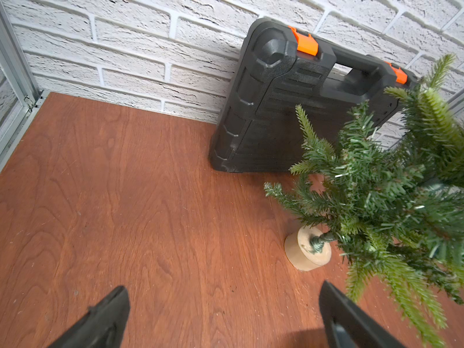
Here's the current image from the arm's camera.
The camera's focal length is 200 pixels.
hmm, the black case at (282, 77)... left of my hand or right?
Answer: right
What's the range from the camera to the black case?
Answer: 28.3 cm
